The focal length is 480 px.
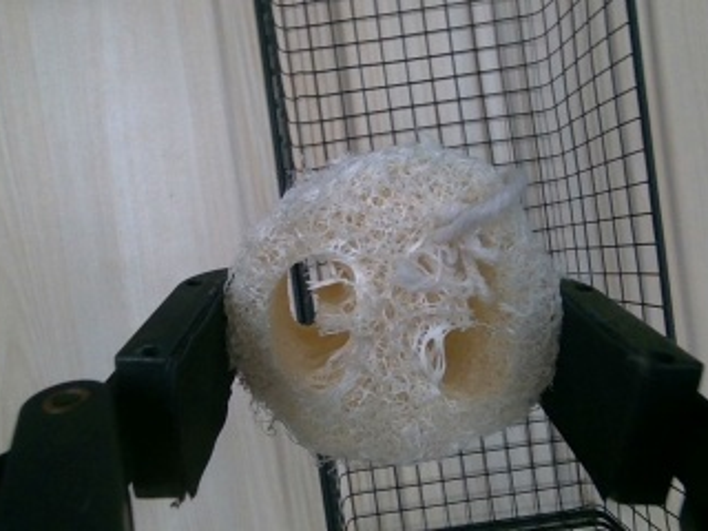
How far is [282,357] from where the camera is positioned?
3.03 inches

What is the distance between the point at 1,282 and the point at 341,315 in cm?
26.9

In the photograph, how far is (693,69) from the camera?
272 millimetres

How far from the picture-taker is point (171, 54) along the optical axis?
10.26 inches

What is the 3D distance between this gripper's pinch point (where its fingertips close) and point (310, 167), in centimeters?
16.7

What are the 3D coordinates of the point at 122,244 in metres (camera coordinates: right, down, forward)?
(-0.129, -0.012, 0.261)

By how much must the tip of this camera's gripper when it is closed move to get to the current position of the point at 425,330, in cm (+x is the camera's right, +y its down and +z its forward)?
(0.7, 0.3, -3.9)

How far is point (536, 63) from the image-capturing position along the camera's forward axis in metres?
0.268

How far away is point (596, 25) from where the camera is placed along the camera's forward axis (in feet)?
0.887

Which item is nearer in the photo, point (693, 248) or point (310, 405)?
point (310, 405)

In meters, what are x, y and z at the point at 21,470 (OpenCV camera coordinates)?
(-0.036, 0.022, 0.049)

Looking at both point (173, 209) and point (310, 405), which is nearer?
point (310, 405)

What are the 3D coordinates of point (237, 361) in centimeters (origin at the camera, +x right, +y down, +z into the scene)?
(-2.0, 1.7, 8.3)

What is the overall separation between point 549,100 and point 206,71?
19.0 centimetres

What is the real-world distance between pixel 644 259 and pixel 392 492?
192mm

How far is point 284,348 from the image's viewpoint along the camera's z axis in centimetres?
7.7

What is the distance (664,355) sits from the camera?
6.7cm

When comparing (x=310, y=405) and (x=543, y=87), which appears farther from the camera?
(x=543, y=87)

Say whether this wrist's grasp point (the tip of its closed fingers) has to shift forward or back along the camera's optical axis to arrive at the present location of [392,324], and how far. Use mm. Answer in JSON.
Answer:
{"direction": "back", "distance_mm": 40}

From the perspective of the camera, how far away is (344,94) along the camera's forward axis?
26.5 centimetres

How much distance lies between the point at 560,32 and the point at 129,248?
10.50 inches

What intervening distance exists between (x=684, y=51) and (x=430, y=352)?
0.954 ft

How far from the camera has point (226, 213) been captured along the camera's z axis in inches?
10.39

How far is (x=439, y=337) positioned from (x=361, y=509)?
235mm

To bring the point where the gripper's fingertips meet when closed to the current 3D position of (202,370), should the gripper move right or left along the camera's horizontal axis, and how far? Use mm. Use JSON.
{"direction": "left", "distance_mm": 28}
